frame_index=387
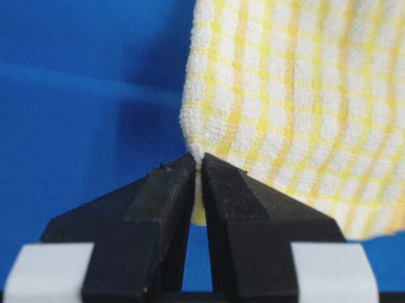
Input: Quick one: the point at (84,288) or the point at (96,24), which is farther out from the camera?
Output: The point at (96,24).
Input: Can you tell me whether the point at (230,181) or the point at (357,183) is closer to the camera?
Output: The point at (230,181).
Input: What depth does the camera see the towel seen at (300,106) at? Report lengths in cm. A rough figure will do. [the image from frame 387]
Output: About 19 cm.
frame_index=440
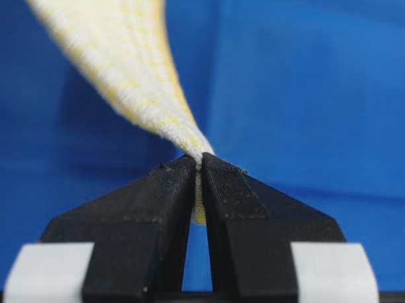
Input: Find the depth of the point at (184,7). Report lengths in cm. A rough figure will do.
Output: About 32 cm.
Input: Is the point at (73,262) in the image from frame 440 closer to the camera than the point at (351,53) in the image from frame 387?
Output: Yep.
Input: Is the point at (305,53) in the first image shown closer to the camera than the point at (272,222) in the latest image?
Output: Nope.
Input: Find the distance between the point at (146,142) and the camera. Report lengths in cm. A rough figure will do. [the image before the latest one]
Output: About 20 cm.
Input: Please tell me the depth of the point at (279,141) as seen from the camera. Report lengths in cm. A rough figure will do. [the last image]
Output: About 33 cm.
